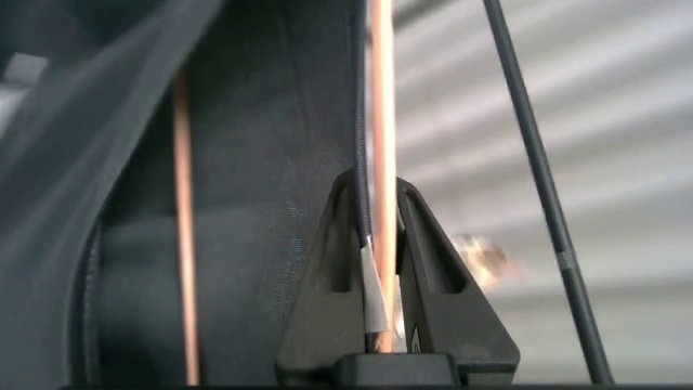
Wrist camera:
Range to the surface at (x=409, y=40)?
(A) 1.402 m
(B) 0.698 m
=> (A)
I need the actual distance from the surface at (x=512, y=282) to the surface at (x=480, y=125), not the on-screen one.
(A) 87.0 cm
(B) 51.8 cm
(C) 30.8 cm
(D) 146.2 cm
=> (B)
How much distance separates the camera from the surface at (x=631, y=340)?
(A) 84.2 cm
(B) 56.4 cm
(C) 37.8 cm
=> (A)
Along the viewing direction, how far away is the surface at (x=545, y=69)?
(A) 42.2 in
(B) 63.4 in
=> (A)
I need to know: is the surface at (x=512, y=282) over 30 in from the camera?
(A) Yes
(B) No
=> (A)
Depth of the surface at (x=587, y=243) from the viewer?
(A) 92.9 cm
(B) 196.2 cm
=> (A)
